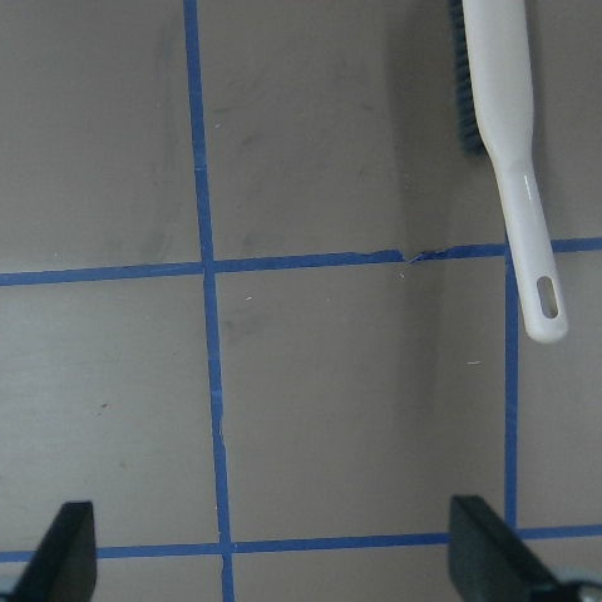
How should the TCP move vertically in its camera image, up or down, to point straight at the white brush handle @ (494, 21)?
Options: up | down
up
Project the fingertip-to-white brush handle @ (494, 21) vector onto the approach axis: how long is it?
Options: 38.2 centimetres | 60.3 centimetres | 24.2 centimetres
24.2 centimetres
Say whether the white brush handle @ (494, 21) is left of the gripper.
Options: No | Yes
No
